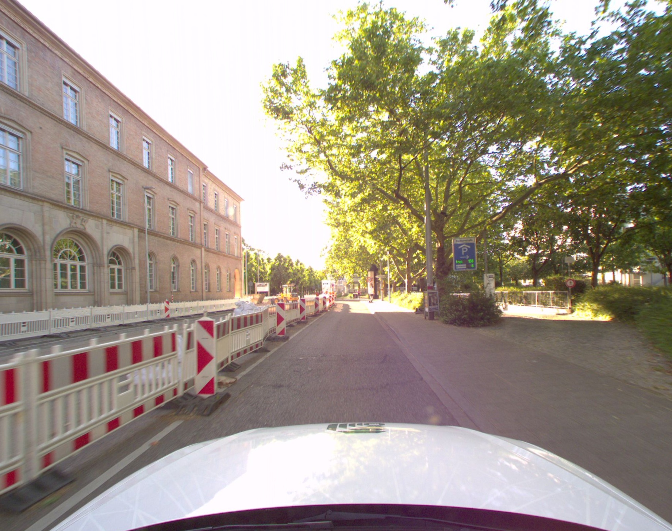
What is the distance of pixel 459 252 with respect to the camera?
16892mm

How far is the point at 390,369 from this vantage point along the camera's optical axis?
22.5 ft

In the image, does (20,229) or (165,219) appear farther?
(165,219)

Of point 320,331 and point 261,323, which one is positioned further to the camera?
point 320,331

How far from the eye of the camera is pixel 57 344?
43.9 ft

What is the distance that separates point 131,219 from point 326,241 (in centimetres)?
4368

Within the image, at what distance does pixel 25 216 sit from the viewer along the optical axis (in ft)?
52.0

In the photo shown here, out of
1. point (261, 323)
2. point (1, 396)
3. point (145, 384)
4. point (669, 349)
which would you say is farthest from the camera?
point (261, 323)

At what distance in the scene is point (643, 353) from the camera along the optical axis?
21.9 ft

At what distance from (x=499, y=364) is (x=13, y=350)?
14688 mm

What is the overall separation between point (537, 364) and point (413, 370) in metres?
2.27

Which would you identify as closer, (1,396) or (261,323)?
(1,396)

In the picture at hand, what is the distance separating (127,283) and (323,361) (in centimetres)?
1971

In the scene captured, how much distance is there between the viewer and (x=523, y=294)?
22.8 m

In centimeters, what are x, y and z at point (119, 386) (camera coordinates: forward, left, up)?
(378, 229, -127)

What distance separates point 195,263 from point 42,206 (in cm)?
1527

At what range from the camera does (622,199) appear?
60.3 feet

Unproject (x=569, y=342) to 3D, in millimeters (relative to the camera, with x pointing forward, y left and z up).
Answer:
(8323, -5731, -1872)

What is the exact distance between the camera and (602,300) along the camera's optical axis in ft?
43.8

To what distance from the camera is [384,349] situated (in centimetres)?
899

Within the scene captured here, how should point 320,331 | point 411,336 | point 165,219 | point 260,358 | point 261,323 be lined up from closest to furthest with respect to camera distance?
1. point 260,358
2. point 261,323
3. point 411,336
4. point 320,331
5. point 165,219

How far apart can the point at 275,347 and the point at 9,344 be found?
9.33 metres

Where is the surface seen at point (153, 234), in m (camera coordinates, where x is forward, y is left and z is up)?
(25.45, 12.65, 2.07)
